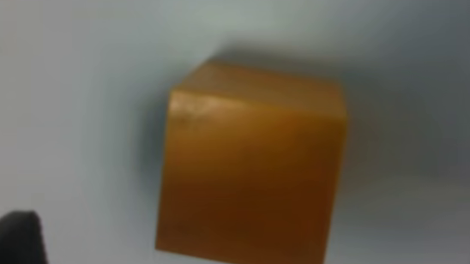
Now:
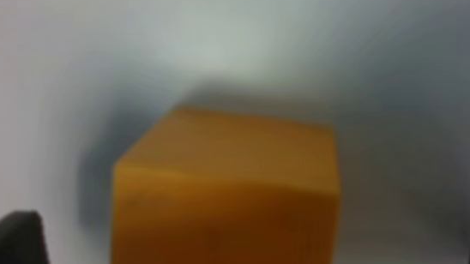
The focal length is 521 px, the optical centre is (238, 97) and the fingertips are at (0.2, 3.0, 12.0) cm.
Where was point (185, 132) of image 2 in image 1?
[217, 78]
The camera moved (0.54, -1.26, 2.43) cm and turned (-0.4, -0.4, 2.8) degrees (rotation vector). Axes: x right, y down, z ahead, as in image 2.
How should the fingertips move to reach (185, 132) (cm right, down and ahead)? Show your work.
Match in image 1: (217, 78)
Lens distortion: small
Corrected for the turn = (217, 78) rotated by (0.4, 0.4, -2.8) degrees = (220, 75)
Parallax in y = 75 - 132 = -57 px
Pixels from centre = 75 - 97 = -22 px
Depth = (focal length * move down - pixels from centre * move ahead) / parallax = (521 * (-1.26) - (-22) * 2.43) / (-57) = (-656.46 - (-53.46)) / (-57) = -603 / (-57) = 10.6 cm
Right of the camera = (x - centre x) * depth / focal length = (185 - 238) * 10.6 / 521 = -1.1 cm
Down from the camera = (y - centre y) * depth / focal length = (132 - 97) * 10.6 / 521 = 0.7 cm
Offset = (right, down, depth) - fingertips = (-1.1, 0.7, 10.6) - (0.2, 3.0, 12.0) = (-1.3, -2.3, -1.4) cm
Is that point where the fingertips would close? no
